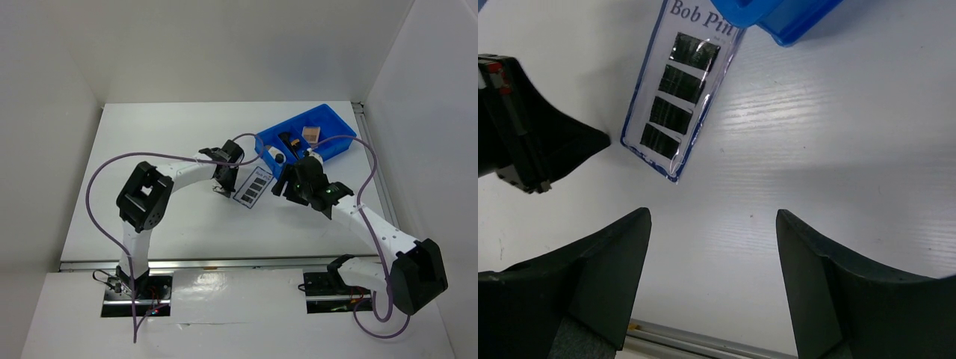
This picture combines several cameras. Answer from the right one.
Which has the larger depth value, the point at (573, 293) or the point at (791, 100)?
the point at (791, 100)
Given the point at (613, 29) and the point at (610, 206), return the one closer to the camera.
the point at (613, 29)
How far does the pin card at pixel (681, 97) lie from the point of view of this shot?
263 millimetres
Estimate, in the real 3D scene, the distance from the point at (860, 17) to the pin card at pixel (681, 97).
151 millimetres
How far do you reckon the point at (613, 29) is from the point at (791, 100)?
187 millimetres
distance camera the point at (860, 17)
192 millimetres
What's the length of the vector from the point at (573, 293) to the point at (610, 65)?
269 millimetres
